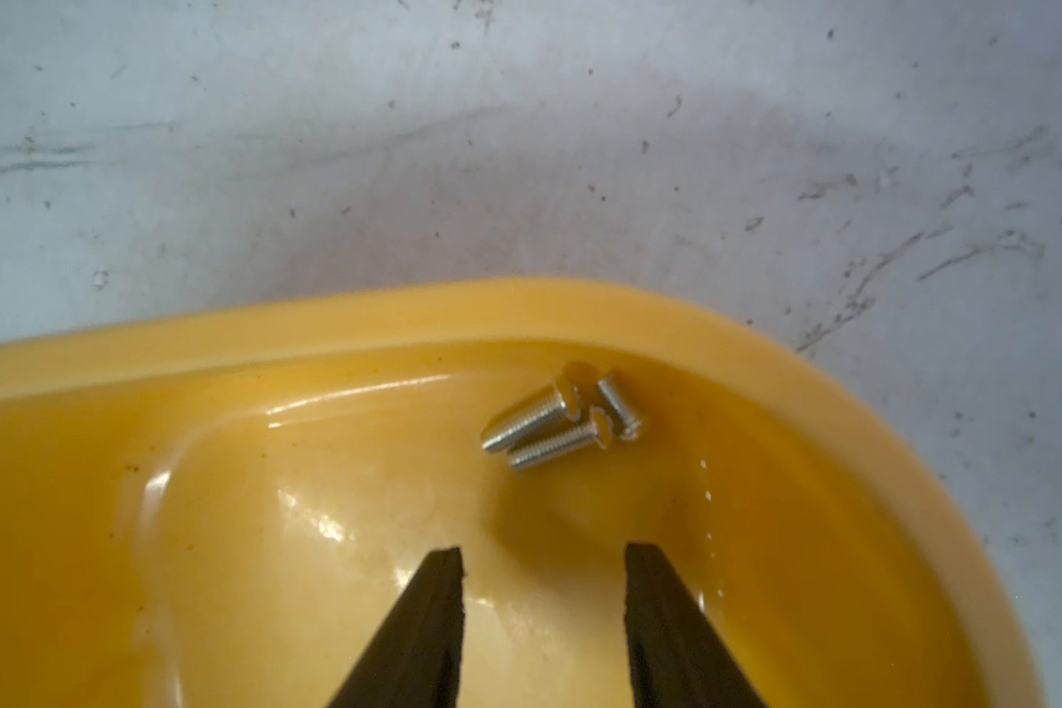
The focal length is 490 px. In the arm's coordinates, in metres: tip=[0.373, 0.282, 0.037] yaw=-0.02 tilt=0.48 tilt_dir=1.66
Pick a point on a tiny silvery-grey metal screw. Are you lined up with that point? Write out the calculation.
Tiny silvery-grey metal screw: at (592, 434)
Where the gripper would land: (545, 534)
Gap right in the image ≈ 0.011 m
Gap up in the image ≈ 0.023 m
Image right, in the arm's axes = (cos(yaw), sin(yaw)) = (cos(-0.02), sin(-0.02)) = (1.000, -0.020)
Image up, in the arm's axes = (-sin(yaw), cos(yaw)) = (0.020, 1.000)
Move = gap right * image right + gap up * image up = 0.011 * (1.000, -0.020) + 0.023 * (0.020, 1.000) = (0.011, 0.023) m
New position = tip + move = (0.373, 0.282) + (0.011, 0.023) = (0.384, 0.305) m
Distance to move = sqrt(0.011^2 + 0.023^2) = 0.025 m
Lined up (within 0.02 m)? 0.025 >= 0.02, so no
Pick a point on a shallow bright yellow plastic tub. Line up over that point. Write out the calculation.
Shallow bright yellow plastic tub: at (151, 512)
Where the gripper would land: (545, 534)
Gap right in the image ≈ -0.094 m
Gap up in the image ≈ 0.003 m
Image right, in the arm's axes = (cos(yaw), sin(yaw)) = (cos(-0.02), sin(-0.02)) = (1.000, -0.020)
Image up, in the arm's axes = (-sin(yaw), cos(yaw)) = (0.020, 1.000)
Move = gap right * image right + gap up * image up = -0.094 * (1.000, -0.020) + 0.003 * (0.020, 1.000) = (-0.094, 0.005) m
New position = tip + move = (0.373, 0.282) + (-0.094, 0.005) = (0.279, 0.287) m
Distance to move = sqrt((-0.094)^2 + 0.005^2) = 0.094 m
Already lined up (within 0.02 m)? 0.094 >= 0.02, so no
